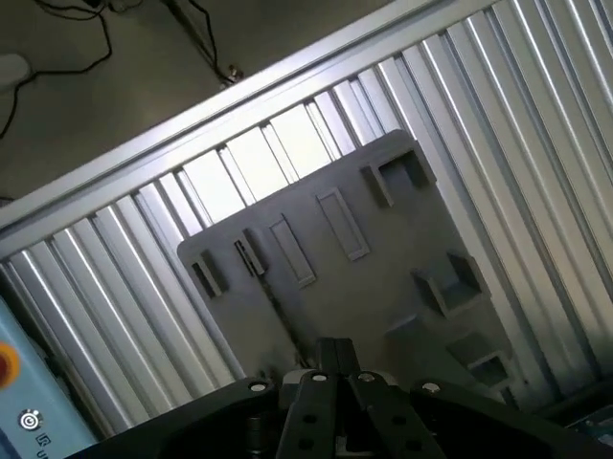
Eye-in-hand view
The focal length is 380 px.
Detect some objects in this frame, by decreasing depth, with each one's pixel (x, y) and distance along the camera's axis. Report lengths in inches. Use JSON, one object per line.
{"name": "gray plastic board", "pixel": [366, 248], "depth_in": 11.5}
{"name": "blue control box", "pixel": [38, 420], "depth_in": 10.9}

